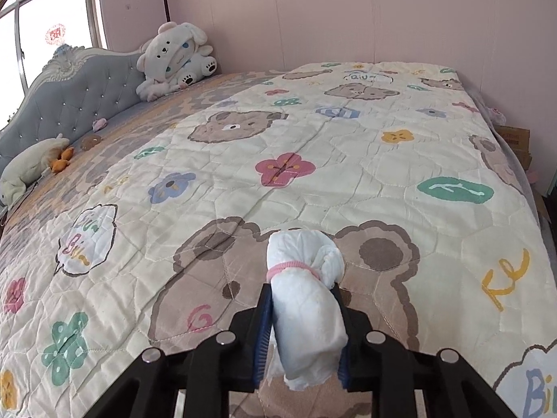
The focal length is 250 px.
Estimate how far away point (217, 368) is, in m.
0.063
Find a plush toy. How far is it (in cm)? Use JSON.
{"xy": [177, 59], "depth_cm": 136.4}
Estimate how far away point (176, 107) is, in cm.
100.2
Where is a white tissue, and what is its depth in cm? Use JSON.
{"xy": [309, 334], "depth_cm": 8.1}
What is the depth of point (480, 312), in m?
0.151
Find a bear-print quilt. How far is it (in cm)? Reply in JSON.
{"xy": [383, 157], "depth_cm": 33.7}
